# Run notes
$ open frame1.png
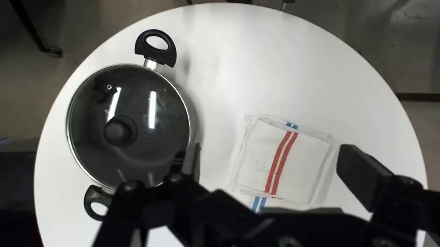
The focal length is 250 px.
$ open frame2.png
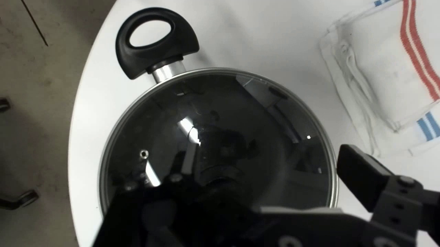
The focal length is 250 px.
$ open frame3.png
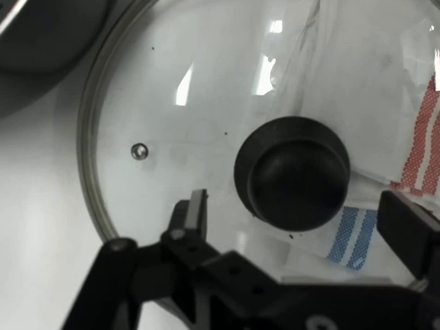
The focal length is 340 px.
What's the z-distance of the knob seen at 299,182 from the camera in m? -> 0.159m
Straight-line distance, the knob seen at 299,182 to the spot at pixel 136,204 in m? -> 0.112m
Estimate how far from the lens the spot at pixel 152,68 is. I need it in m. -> 0.206m
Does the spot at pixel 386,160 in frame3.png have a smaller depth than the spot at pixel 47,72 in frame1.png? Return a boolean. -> True
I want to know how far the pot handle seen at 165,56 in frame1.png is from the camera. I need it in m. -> 0.452m
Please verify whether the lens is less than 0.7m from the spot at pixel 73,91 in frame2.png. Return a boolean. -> False
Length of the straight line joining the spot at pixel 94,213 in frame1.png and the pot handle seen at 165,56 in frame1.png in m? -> 0.356m
